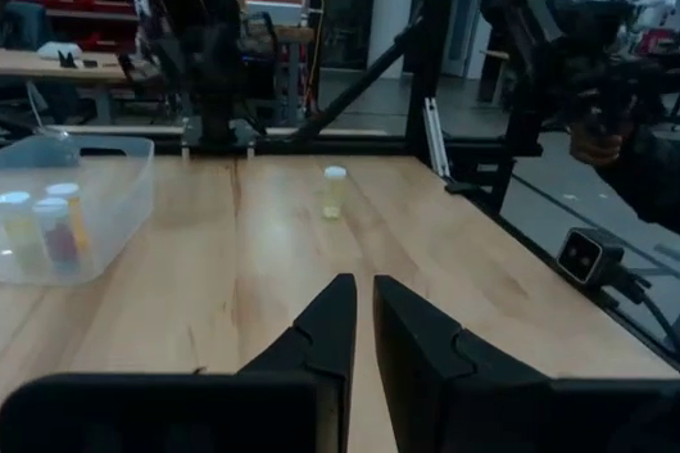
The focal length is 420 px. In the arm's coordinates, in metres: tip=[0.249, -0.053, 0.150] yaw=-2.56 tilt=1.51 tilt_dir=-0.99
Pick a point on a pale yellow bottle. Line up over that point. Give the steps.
Pale yellow bottle: pixel (334, 172)
Where the gripper would land: below the image
Gap right in the image: about -0.005 m
Gap up in the image: about 0.391 m
Image right, in the arm's axes = (cos(yaw), sin(yaw)) = (cos(-2.56), sin(-2.56)) = (-0.836, -0.549)
Image up, in the arm's axes = (-sin(yaw), cos(yaw)) = (0.549, -0.836)
Move = gap right * image right + gap up * image up = -0.005 * (-0.836, -0.549) + 0.391 * (0.549, -0.836) = (0.219, -0.324) m
Target = tip + move = (0.249, -0.053) + (0.219, -0.324) = (0.468, -0.377) m
Length of the move = sqrt(0.219^2 + (-0.324)^2) = 0.391 m
Lined up already (within 0.02 m)? 0.391 >= 0.02, so no
